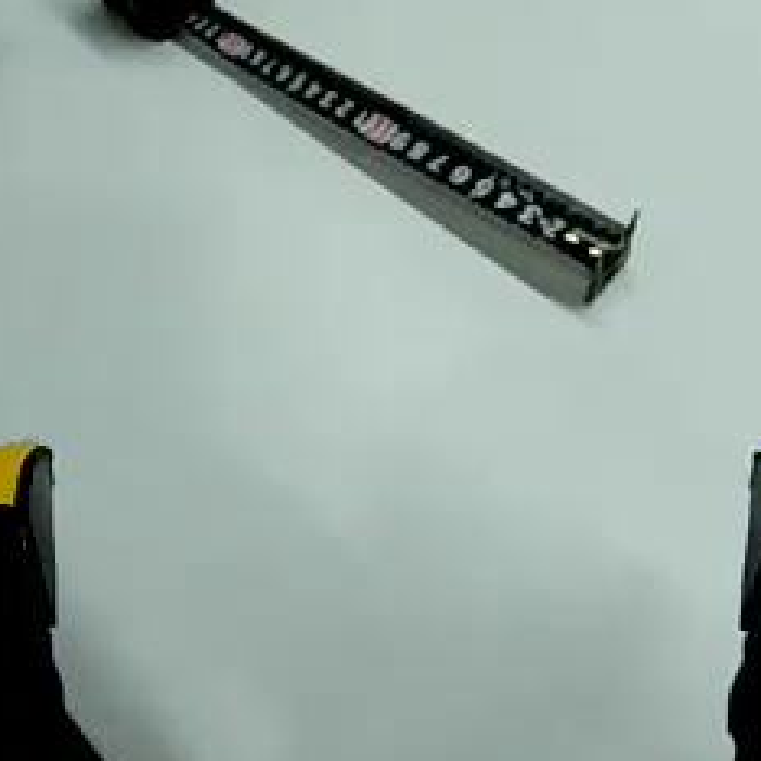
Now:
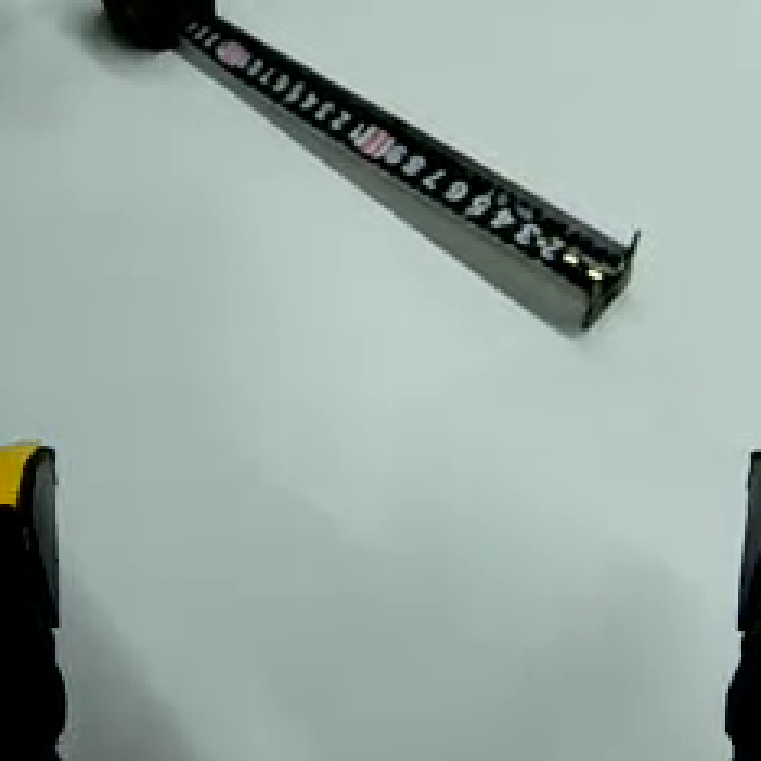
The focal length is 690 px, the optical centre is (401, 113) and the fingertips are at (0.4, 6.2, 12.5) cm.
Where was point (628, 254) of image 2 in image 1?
[627, 233]
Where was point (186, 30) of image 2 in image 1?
[186, 22]
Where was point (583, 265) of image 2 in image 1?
[585, 243]
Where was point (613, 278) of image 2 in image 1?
[613, 255]
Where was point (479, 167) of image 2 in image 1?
[481, 152]
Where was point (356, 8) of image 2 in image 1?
[353, 0]
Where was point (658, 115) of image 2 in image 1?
[650, 103]
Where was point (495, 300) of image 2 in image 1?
[501, 280]
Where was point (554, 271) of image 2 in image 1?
[557, 249]
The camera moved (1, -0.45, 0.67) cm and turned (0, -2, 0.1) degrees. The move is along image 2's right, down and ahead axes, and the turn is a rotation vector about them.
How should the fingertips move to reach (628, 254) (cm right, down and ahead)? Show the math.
In image 1: (627, 233)
Lens distortion: small
Without the rotation = (627, 233) rotated by (0, 2, -0.1) degrees = (654, 234)
Shift in x = 654 - 628 = 26 px
Pixels from centre = 654 - 401 = 253 px
Depth = (focal length * move right - pixels from centre * move ahead) / shift = (690 * 1 - 253 * 0.67) / 26 = (690 - 169.51) / 26 = 520.49 / 26 = 20.0 cm
Right of the camera ~ 6.9 cm
Down from the camera ~ 4.3 cm
Offset = (right, down, depth) - fingertips = (6.9, 4.3, 20.0) - (0.4, 6.2, 12.5) = (6.5, -1.9, 7.5) cm
Would closing now pinch that exact spot? no
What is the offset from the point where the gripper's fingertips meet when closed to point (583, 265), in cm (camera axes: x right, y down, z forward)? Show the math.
In image 1: (585, 243)
Lens distortion: small
Without the rotation = (585, 243) rotated by (0, 2, -0.1) degrees = (611, 244)
Shift in x = 611 - 583 = 28 px
Pixels from centre = 611 - 401 = 210 px
Depth = (focal length * move right - pixels from centre * move ahead) / shift = (690 * 1 - 210 * 0.67) / 28 = (690 - 140.7) / 28 = 549.3 / 28 = 19.6 cm
Right of the camera ~ 5.4 cm
Down from the camera ~ 4.5 cm
Offset = (right, down, depth) - fingertips = (5.4, 4.5, 19.6) - (0.4, 6.2, 12.5) = (5.0, -1.7, 7.1) cm
Would closing now pinch that exact spot? no
